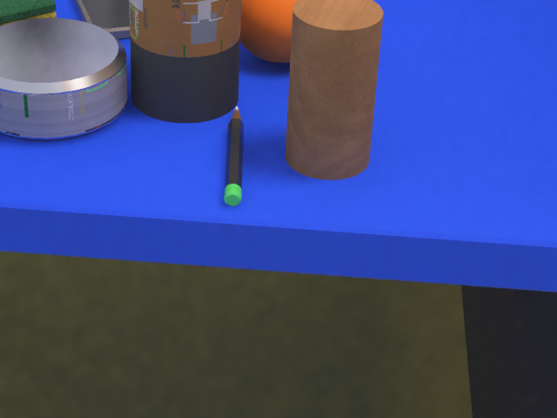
more distant of the pencil at [234, 160] / the spot at [171, 385] = spot at [171, 385]
distance the pencil at [234, 160] to the can at [59, 79] (metres) = 0.10
the can at [59, 79] camera distance (metres) = 0.66
the cylinder at [332, 86] distance to camera (metres) = 0.63
the spot at [448, 193] range from camera (metres) = 0.65
